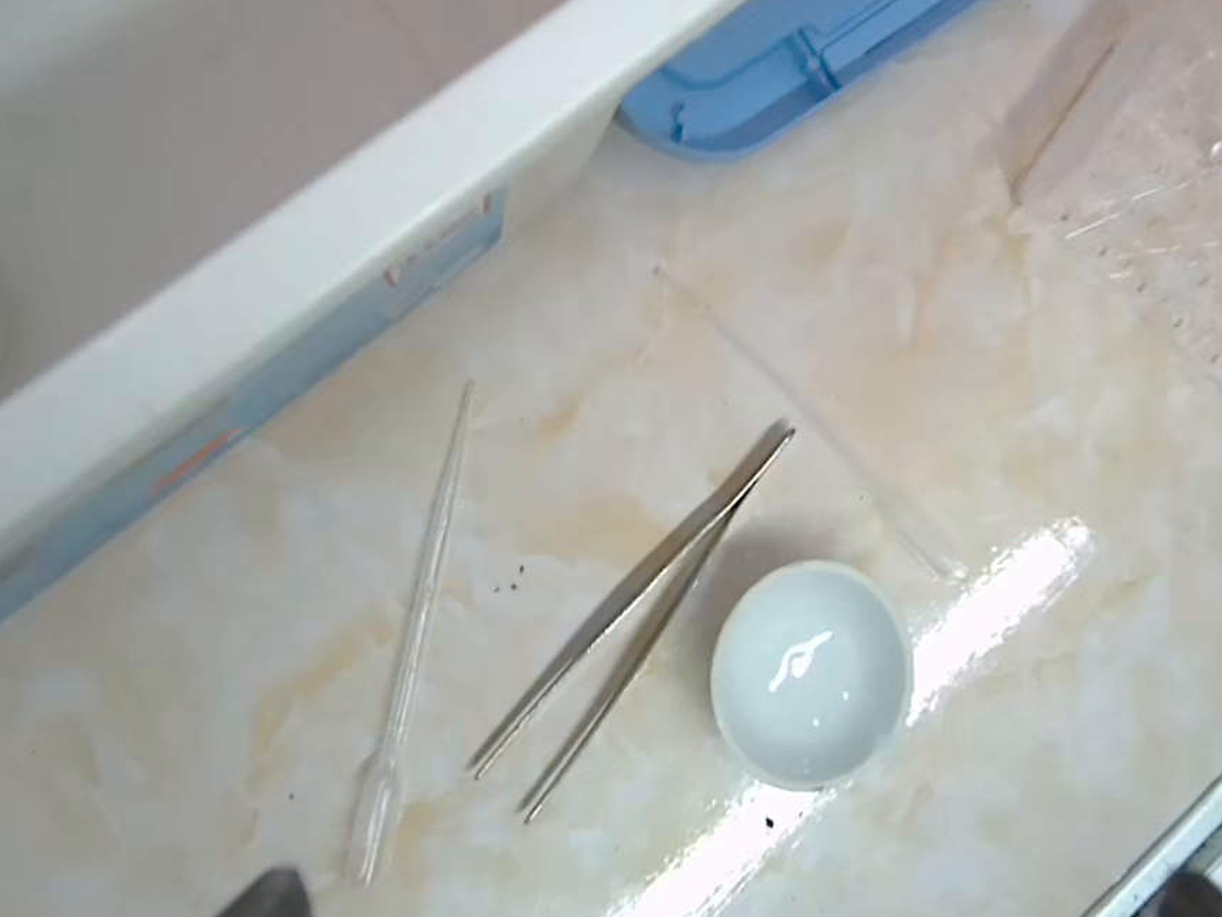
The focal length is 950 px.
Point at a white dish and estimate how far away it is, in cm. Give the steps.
Pixel: (808, 674)
Opposite edges: (731, 751), (885, 597)
Size in pixels = sqrt((885 - 731)^2 + (751 - 597)^2) = 218 px
Real size: about 6.6 cm
Distance = focal length * real size / size in pixels = 950 * 6.6 / 218 = 28.8 cm
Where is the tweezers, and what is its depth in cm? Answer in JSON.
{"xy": [699, 532], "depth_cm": 30.5}
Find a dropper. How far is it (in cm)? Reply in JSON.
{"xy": [417, 623], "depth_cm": 28.8}
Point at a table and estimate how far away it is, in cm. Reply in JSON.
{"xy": [724, 360], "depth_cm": 31.7}
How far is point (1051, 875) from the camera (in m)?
0.324
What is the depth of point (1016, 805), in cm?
32.4
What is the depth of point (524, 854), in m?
0.290
